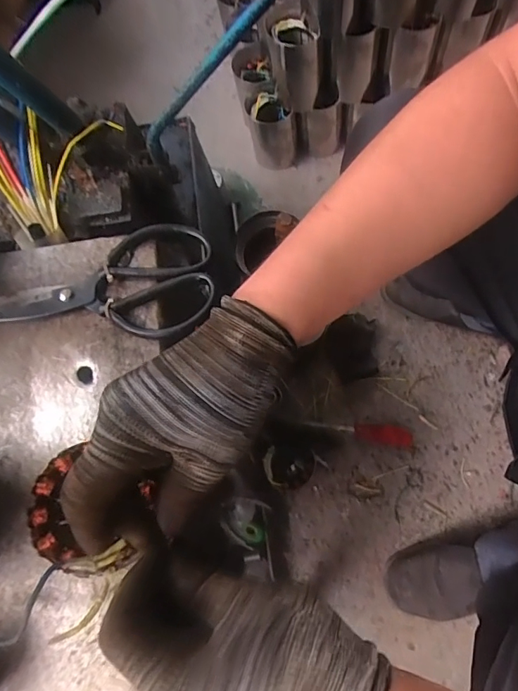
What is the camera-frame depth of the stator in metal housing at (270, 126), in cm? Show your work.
Edges: (261, 91), (283, 169)
Physical span across the view ≈ 15.8 cm
Apparent span = √((283 - 261)² + (169 - 91)²) = 81 px
Focal length ≈ 450 px
Distance from the camera = focal length · physical span / apparent span = 450 · 15.8 / 81 = 87.8 cm
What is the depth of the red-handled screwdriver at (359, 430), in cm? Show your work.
Edges: (277, 419), (414, 442)
Physical span across the view ≈ 23.3 cm
Apparent span = √((414 - 277)² + (442 - 419)²) = 139 px
Distance from the camera = focal length · physical span / apparent span = 450 · 23.3 / 139 = 75.4 cm
